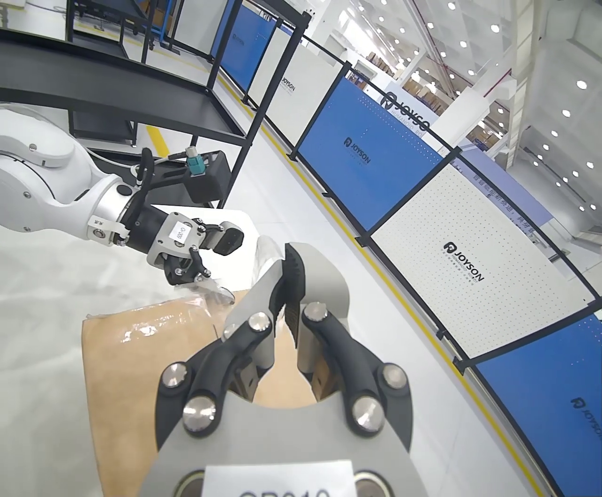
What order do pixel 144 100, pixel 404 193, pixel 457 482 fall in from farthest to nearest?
pixel 404 193 > pixel 457 482 > pixel 144 100

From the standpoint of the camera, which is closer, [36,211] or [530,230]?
[36,211]

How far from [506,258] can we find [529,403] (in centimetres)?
117.4

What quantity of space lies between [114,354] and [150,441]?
8.5 cm

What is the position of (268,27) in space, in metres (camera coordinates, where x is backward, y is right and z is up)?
(-2.722, -0.275, 2.819)

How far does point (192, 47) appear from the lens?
329.3cm

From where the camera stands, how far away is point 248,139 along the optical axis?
0.73m

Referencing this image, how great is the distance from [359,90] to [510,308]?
7.821 ft

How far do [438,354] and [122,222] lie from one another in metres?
2.37

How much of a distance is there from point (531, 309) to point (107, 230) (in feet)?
8.09

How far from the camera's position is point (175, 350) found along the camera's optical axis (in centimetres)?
24.9

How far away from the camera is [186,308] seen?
0.28 m

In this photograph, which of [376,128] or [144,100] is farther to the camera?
[376,128]

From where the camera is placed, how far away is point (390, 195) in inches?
87.11

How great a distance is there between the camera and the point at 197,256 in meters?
0.28

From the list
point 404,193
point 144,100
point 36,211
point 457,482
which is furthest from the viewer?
point 404,193

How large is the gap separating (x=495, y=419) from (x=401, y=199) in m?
2.02

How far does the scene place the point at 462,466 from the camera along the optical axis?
1302mm

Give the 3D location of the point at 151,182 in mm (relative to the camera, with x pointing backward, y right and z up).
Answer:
(-243, -150, 71)

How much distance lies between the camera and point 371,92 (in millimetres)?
2243

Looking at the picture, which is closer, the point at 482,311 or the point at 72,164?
the point at 72,164

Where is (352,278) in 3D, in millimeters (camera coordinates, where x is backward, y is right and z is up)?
(-1914, 508, -259)

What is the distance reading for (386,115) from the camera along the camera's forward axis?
2.10 metres
